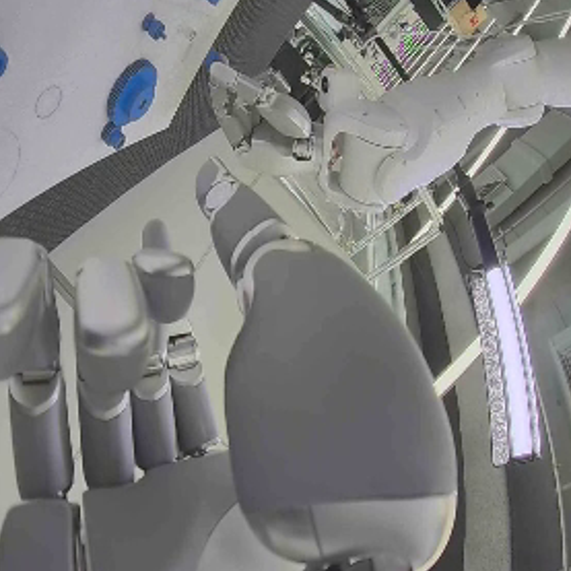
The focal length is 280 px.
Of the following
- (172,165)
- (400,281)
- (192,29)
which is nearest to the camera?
(192,29)

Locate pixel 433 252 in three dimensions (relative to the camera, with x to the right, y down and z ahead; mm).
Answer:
(1696, -294, 2982)

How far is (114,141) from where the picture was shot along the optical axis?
231 millimetres

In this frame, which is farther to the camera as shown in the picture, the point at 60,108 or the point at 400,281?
the point at 400,281

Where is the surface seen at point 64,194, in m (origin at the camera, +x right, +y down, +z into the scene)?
(-0.237, -0.083, 0.234)

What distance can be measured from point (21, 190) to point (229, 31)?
1.068 feet

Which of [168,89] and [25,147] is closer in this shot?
[25,147]

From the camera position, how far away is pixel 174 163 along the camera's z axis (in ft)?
1.947

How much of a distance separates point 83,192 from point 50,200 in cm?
6.4

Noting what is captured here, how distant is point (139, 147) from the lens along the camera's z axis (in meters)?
0.347

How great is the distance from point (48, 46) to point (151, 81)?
130mm

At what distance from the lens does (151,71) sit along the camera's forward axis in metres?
0.218

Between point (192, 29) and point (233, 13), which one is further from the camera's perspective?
point (233, 13)

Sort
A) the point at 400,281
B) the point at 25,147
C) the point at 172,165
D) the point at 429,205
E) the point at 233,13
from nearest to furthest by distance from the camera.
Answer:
the point at 25,147 < the point at 233,13 < the point at 172,165 < the point at 429,205 < the point at 400,281

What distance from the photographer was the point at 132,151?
1.093ft

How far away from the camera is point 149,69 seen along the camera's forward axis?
0.214m

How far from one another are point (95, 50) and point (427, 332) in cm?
285.1

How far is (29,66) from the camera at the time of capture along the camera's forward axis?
3.88 inches

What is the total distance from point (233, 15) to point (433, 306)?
9.512 ft

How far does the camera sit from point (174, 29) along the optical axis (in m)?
0.215

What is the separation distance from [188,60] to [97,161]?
151 millimetres

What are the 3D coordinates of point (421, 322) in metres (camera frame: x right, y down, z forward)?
(1.346, 0.282, 2.610)

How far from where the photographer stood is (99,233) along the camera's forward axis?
1.277 feet
